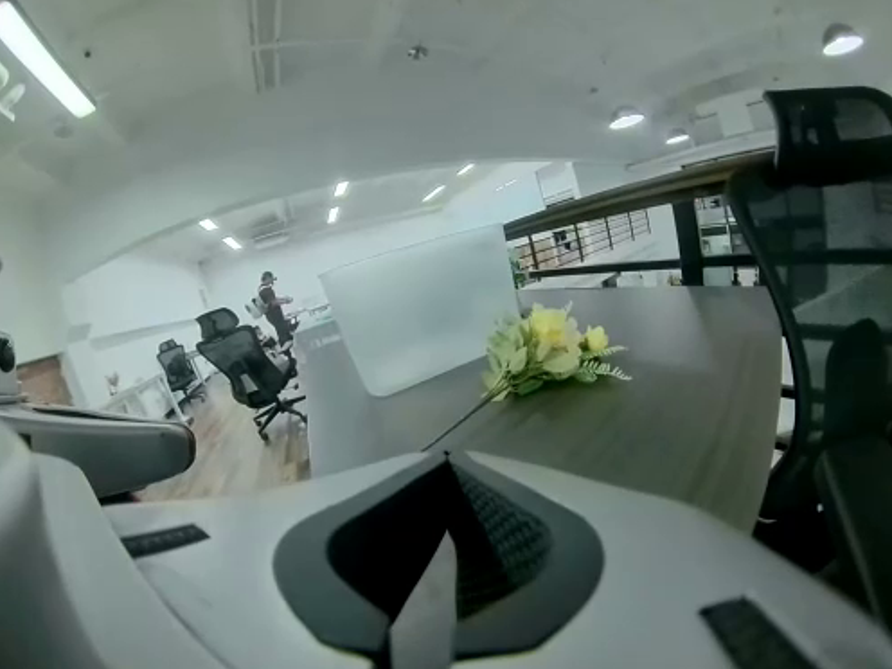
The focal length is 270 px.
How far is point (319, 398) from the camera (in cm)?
53.4
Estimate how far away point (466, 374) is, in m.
0.450
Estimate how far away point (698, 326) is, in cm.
33.9
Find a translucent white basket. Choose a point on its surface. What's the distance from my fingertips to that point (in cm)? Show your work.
Where the fingertips would meet: pixel (434, 439), depth ≈ 10.7 cm
Translucent white basket: pixel (412, 303), depth ≈ 44.3 cm
Ahead = object depth - fingertip depth = 44.3 - 10.7 = 33.6 cm
Right of the fingertips ≈ -5.6 cm
Down from the fingertips ≈ -6.7 cm
Total distance = √(ahead² + right² + down²) = √(33.6² + (-5.6)² + (-6.7)²) = 34.7 cm
